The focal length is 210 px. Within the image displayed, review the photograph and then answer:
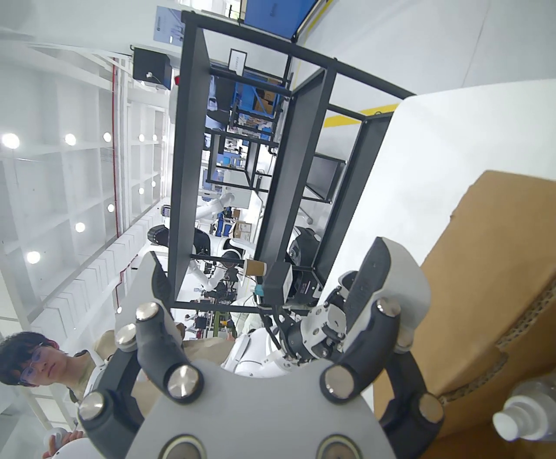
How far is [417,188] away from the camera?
347 millimetres

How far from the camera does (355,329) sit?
7.1 cm

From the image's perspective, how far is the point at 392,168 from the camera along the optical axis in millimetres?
404

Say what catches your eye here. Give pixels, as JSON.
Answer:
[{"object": "box", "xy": [499, 260]}, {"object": "bottle", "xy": [520, 416]}]

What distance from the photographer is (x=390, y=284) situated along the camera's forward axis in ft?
0.237

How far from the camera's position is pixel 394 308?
68 millimetres

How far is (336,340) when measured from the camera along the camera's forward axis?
0.266 metres

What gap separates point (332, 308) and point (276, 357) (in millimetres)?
113

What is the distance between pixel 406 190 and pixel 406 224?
0.062 meters

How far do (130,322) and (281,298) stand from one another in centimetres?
21.5

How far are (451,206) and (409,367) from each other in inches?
12.01

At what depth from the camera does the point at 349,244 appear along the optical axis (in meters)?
0.510

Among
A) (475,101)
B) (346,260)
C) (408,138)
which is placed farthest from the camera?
(346,260)

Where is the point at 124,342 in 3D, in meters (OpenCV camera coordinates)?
(-0.053, 0.040, 0.073)

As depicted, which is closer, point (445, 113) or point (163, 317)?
point (163, 317)

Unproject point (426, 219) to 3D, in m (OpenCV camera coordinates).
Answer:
(0.239, -0.017, 0.323)

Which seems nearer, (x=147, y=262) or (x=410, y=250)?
(x=147, y=262)

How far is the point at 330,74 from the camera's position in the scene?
0.510 meters
